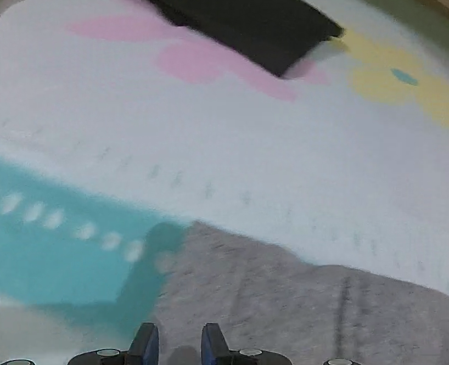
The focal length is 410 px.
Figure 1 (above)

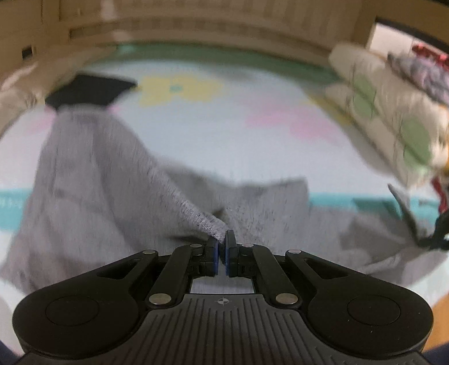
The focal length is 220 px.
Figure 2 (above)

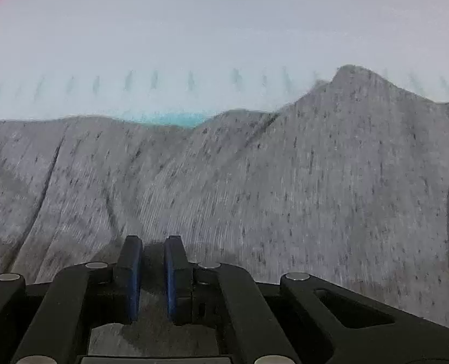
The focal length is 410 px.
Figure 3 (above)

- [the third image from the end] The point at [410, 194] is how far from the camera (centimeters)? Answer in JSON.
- {"answer_cm": 38.4}
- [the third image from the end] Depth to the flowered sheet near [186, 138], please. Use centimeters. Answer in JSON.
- {"answer_cm": 33.5}
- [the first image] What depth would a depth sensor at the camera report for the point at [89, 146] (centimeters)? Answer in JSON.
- {"answer_cm": 29.7}
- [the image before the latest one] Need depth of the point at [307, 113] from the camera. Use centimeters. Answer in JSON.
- {"answer_cm": 58.0}
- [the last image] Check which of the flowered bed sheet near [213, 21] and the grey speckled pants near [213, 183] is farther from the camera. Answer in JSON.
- {"answer": "flowered bed sheet"}
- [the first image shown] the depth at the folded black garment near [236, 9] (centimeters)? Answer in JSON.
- {"answer_cm": 48.2}
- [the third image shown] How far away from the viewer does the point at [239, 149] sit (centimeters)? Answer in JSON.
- {"answer_cm": 19.3}
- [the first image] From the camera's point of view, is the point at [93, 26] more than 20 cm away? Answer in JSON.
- {"answer": true}
